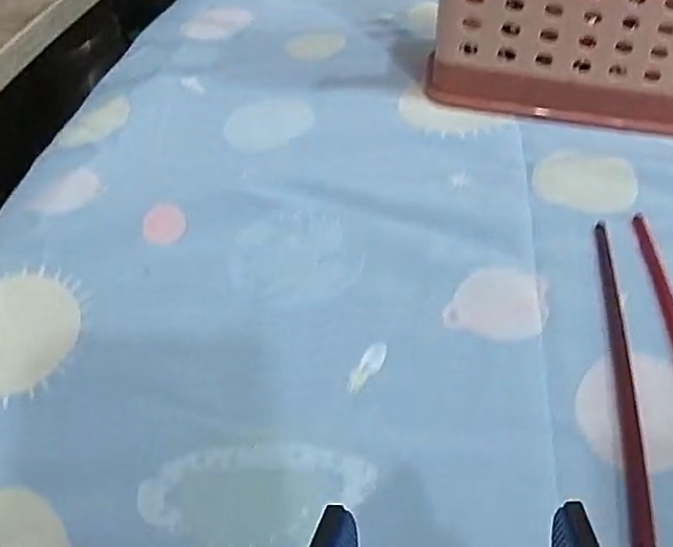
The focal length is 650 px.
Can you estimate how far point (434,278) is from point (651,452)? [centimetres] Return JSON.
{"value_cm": 10.3}
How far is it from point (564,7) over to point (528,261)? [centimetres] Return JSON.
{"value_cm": 12.9}
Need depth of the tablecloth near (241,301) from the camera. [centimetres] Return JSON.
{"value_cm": 24.3}
